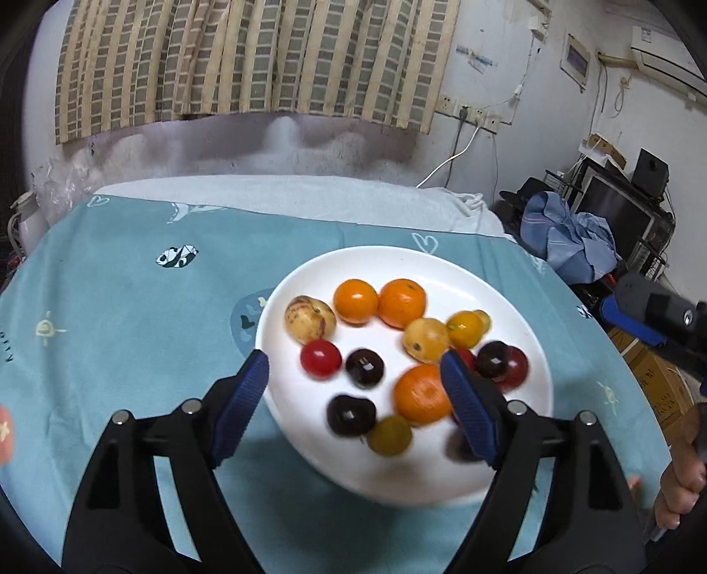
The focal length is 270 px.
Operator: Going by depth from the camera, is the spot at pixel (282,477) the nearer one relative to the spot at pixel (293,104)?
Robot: Yes
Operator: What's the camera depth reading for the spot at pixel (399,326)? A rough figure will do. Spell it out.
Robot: Twenty-three centimetres
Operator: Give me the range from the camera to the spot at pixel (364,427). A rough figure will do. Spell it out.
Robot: Fifteen centimetres
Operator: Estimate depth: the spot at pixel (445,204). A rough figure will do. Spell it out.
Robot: Fifty centimetres
